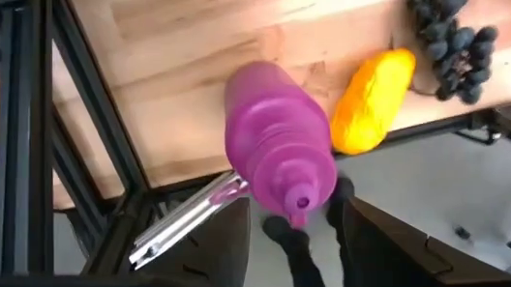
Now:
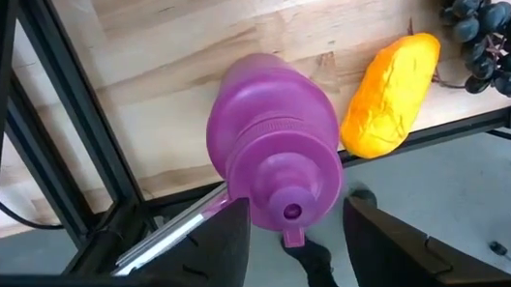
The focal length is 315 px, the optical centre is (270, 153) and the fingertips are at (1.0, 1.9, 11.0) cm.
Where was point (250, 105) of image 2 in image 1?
[262, 117]
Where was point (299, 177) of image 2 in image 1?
[305, 176]
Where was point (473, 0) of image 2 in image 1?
[443, 27]
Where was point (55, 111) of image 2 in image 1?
[73, 106]
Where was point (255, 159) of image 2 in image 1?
[271, 164]
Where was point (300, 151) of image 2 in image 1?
[308, 156]
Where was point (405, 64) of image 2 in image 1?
[386, 76]
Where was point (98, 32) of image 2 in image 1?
[116, 37]
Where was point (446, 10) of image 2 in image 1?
[421, 32]
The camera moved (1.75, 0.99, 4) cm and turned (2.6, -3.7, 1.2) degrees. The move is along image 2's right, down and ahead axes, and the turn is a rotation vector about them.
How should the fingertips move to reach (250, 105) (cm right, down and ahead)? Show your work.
Same point in image 1: (262, 117)
Lens distortion: small
With the camera's turn undone = (262, 117) rotated by (-2.6, 3.7, -1.2) degrees = (282, 131)
Parallax in x = 282 - 250 = 32 px
Pixels from centre = 282 - 270 = 12 px
Depth = (focal length × move right - pixels from centre × move ahead) / parallax = (315 × 1.75 - 12 × 4) / 32 = (551.25 - 48) / 32 = 503.25 / 32 = 15.7 cm
Right of the camera = (x - centre x) × depth / focal length = (250 - 270) × 15.7 / 315 = -1.0 cm
Down from the camera = (y - centre y) × depth / focal length = (105 - 153) × 15.7 / 315 = -2.4 cm
From the fingertips = (right, down, depth) - fingertips = (-1.0, -2.4, 15.7) - (1.0, 1.9, 11.0) = (-2.0, -4.3, 4.7) cm
Between the fingers? no
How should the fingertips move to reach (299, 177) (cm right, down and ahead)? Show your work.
Same point in image 1: (305, 176)
Lens distortion: small
With the camera's turn undone = (305, 176) rotated by (-2.6, 3.7, -1.2) degrees = (327, 190)
Parallax in x = 327 - 299 = 28 px
Pixels from centre = 327 - 270 = 57 px
Depth = (focal length × move right - pixels from centre × move ahead) / parallax = (315 × 1.75 - 57 × 4) / 28 = (551.25 - 228) / 28 = 323.25 / 28 = 11.5 cm
Right of the camera = (x - centre x) × depth / focal length = (299 - 270) × 11.5 / 315 = 1.1 cm
Down from the camera = (y - centre y) × depth / focal length = (177 - 153) × 11.5 / 315 = 0.9 cm
From the fingertips = (right, down, depth) - fingertips = (1.1, 0.9, 11.5) - (1.0, 1.9, 11.0) = (0.1, -1.0, 0.5) cm
Between the fingers? maybe
